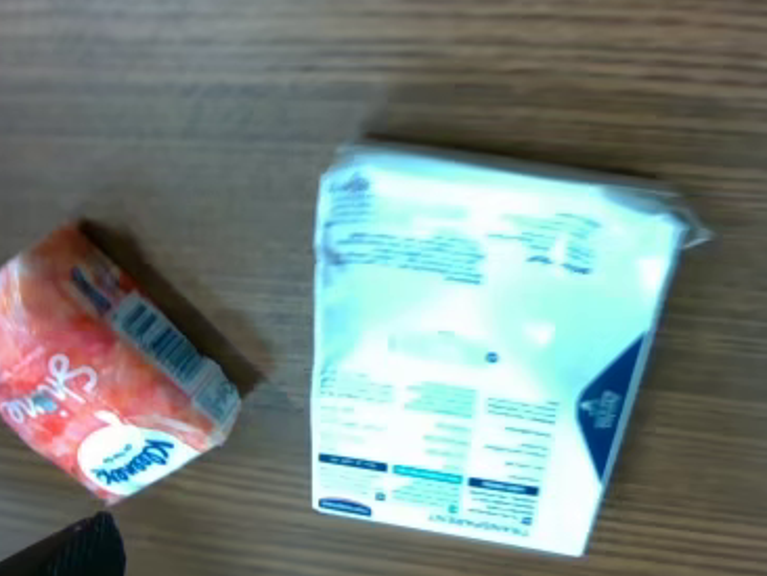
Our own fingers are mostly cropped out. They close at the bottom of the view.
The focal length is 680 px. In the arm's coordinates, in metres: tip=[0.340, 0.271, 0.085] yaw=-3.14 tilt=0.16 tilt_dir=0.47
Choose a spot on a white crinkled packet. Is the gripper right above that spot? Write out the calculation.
White crinkled packet: at (499, 262)
Going straight down, the gripper lands at: (493, 309)
Gap right in the image ≈ 0.001 m
Gap up in the image ≈ 0.012 m
Image right, in the arm's axes = (cos(yaw), sin(yaw)) = (cos(-3.14), sin(-3.14)) = (-1.000, -0.002)
Image up, in the arm's axes = (-sin(yaw), cos(yaw)) = (0.002, -1.000)
Move = gap right · image right + gap up · image up = 0.001 · (-1.000, -0.002) + 0.012 · (0.002, -1.000) = (-0.001, -0.012) m
Goal = tip + move = (0.340, 0.271) + (-0.001, -0.012) = (0.339, 0.259) m
Length of the move = √((-0.001)² + (-0.012)²) = 0.012 m
Lined up (within 0.02 m)? 0.012 < 0.02, so yes
